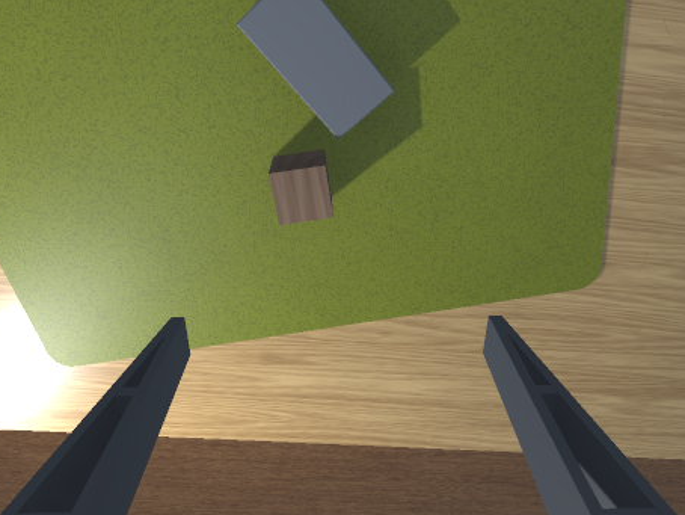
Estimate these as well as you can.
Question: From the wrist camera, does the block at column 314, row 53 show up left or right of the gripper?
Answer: My answer: left.

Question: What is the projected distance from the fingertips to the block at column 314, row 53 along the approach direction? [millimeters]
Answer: Roughly 173 millimeters.

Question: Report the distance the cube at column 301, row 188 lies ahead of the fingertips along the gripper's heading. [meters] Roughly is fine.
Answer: 0.16 meters in the pointing direction.

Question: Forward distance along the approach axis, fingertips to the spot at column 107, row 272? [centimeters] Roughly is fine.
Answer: Around 19 centimeters forward.

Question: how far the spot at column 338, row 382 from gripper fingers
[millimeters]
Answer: Around 283 millimeters to the spot at column 338, row 382.

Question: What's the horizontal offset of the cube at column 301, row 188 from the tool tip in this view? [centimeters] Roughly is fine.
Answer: About 2 centimeters left.

